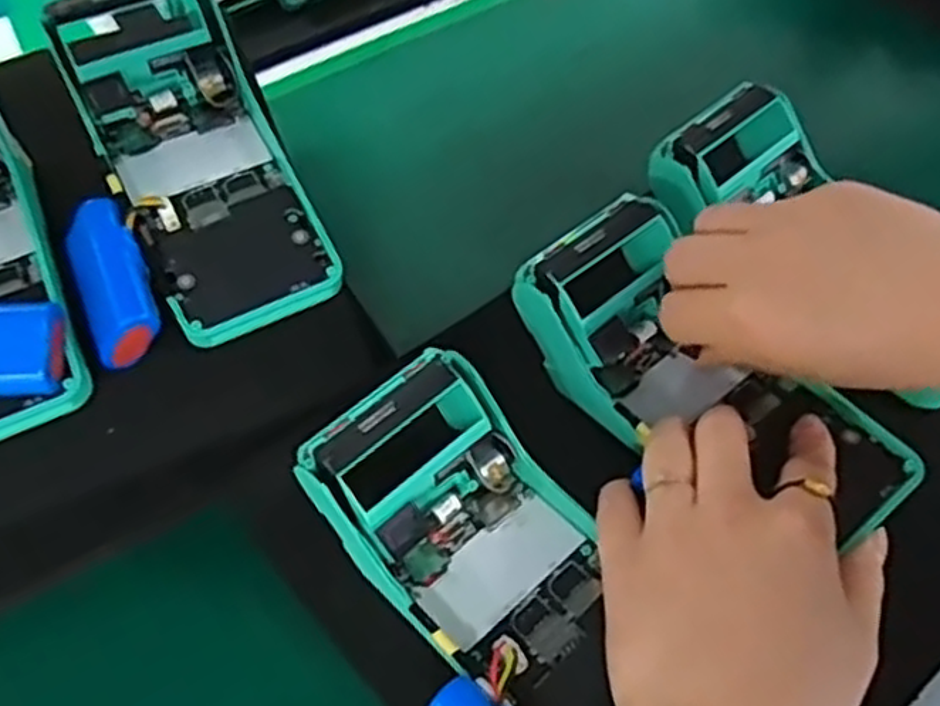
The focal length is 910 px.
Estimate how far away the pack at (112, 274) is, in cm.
38.3
